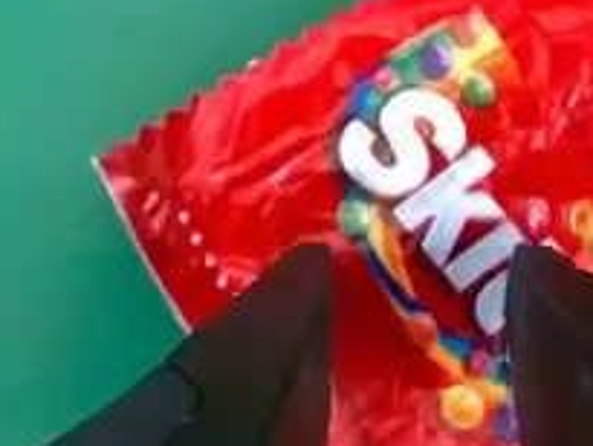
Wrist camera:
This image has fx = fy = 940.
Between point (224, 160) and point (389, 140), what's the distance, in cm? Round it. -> 2 centimetres.
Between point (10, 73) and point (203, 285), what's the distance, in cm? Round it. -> 4 centimetres.
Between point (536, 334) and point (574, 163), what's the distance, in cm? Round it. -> 3 centimetres.
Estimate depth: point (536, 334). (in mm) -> 90 millimetres.
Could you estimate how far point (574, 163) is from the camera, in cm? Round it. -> 11 centimetres.
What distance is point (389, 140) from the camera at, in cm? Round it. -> 11 centimetres.
